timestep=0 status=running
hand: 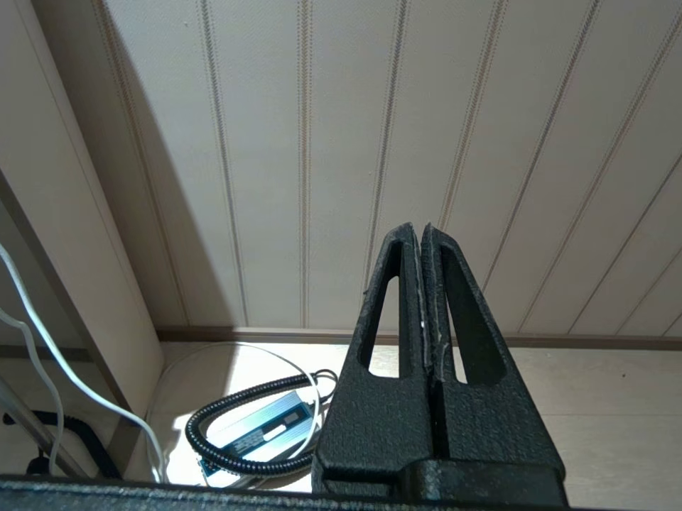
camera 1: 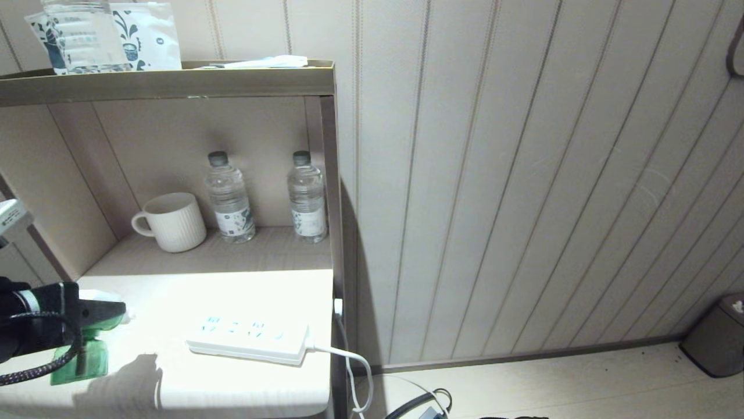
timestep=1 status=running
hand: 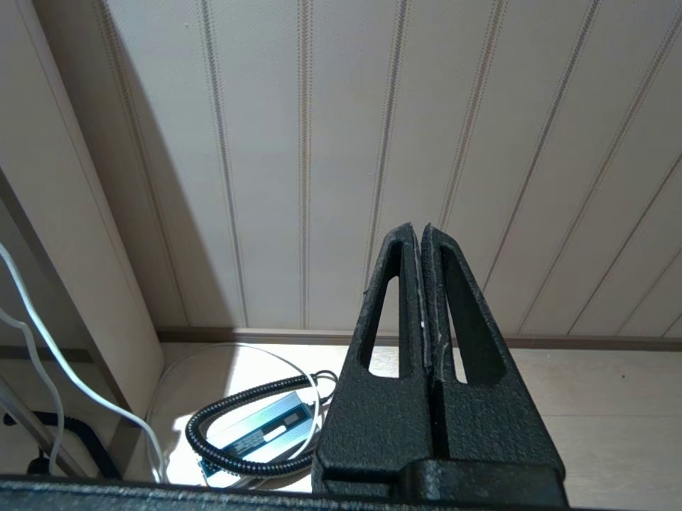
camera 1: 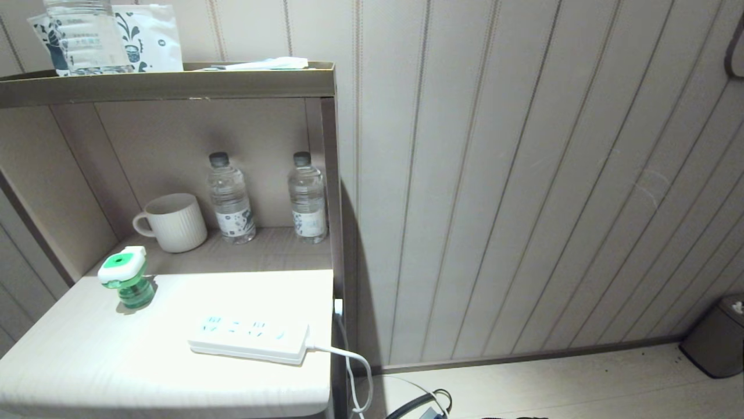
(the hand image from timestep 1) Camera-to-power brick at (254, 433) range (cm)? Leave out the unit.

79.4

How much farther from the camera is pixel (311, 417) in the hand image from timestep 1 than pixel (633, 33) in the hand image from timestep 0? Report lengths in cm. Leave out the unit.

32.1

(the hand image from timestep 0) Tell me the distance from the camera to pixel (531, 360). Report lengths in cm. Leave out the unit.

87.4

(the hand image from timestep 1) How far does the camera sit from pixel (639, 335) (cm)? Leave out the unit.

86.5

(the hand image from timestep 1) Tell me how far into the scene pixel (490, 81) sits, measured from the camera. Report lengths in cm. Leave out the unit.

55.6

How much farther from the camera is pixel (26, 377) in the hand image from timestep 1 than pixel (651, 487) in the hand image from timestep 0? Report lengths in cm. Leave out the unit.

22.5

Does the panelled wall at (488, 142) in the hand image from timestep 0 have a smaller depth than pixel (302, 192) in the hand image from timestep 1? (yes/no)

yes

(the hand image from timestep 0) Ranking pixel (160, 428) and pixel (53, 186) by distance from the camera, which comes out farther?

pixel (160, 428)

